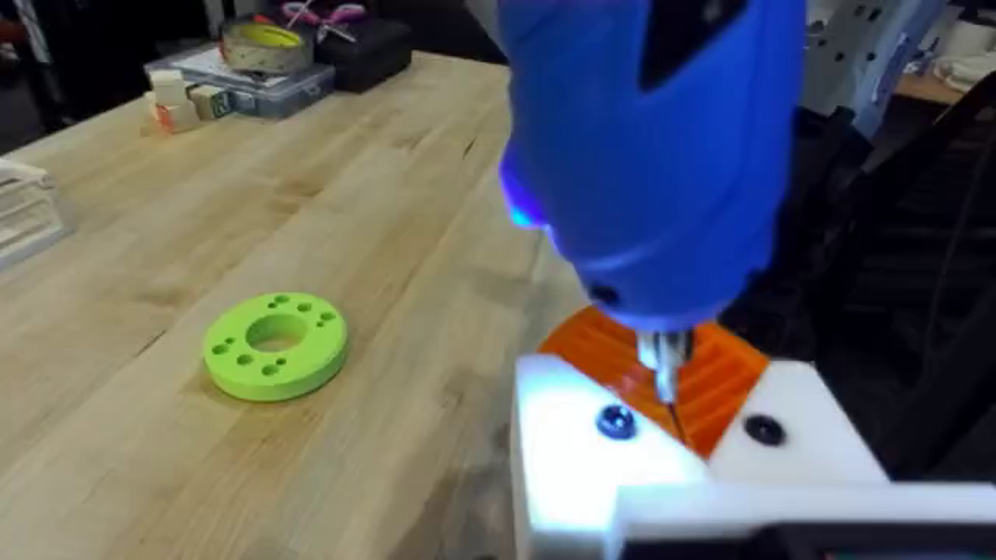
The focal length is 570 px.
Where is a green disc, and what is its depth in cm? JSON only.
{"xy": [274, 341], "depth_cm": 38.4}
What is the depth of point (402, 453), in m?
0.33
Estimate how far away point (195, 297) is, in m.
0.42
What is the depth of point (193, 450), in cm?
31.8
